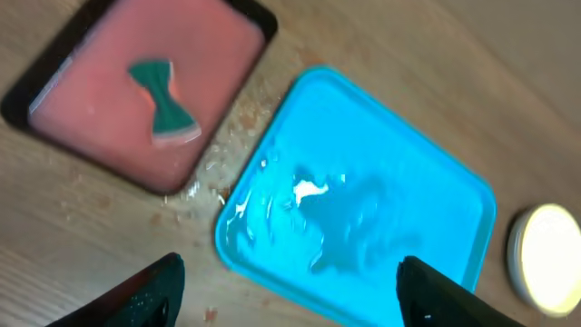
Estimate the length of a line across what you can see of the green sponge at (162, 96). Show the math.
True size ≈ 9.1 cm
Opposite edges: (149, 60), (177, 136)
Size in pixels = √((177 − 149)² + (136 − 60)²) = 81 px
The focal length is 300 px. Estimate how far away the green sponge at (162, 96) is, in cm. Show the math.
Distance = focal length × true size / size in pixels = 300 × 9.1 / 81 = 33.7 cm
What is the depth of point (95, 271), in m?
0.315
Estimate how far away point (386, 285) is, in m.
0.431
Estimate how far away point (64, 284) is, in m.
0.304
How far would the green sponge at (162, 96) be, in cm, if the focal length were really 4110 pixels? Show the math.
Distance = focal length × true size / size in pixels = 4110 × 9.1 / 81 = 461.7 cm
